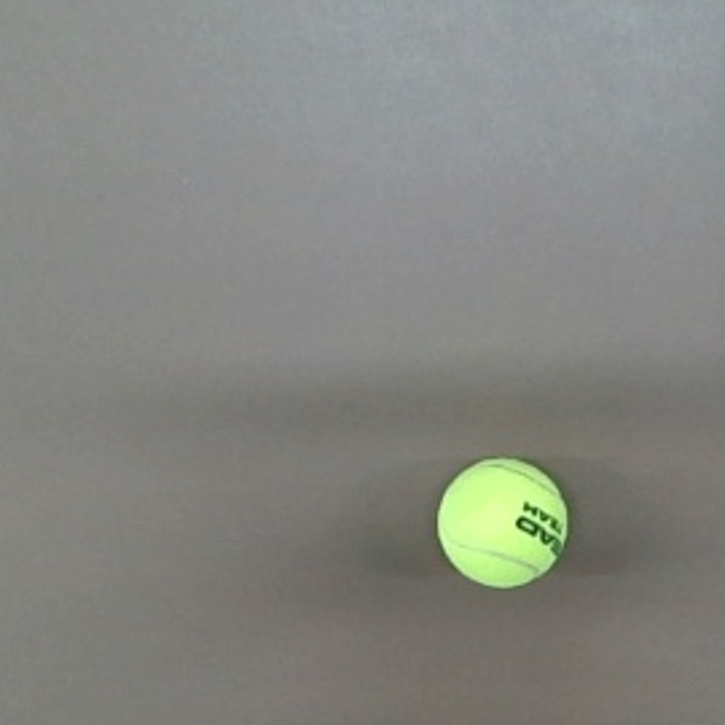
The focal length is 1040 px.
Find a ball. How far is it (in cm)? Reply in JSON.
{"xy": [503, 522], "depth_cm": 47.5}
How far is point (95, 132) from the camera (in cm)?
48.8
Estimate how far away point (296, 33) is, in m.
0.472
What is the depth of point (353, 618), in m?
0.554
